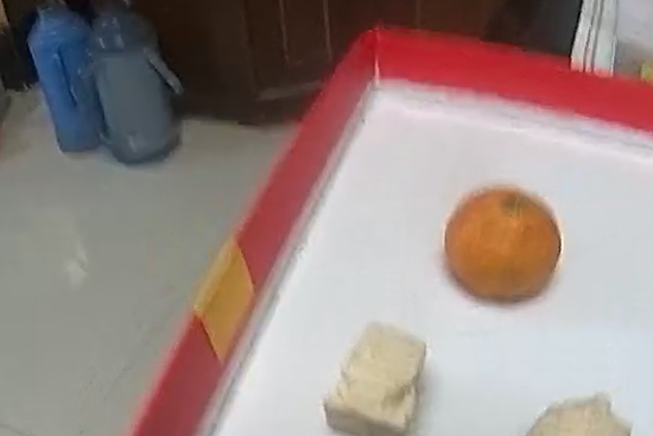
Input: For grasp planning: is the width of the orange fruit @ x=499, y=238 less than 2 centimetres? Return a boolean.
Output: False
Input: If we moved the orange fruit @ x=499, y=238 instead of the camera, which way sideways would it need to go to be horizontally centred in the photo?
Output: left
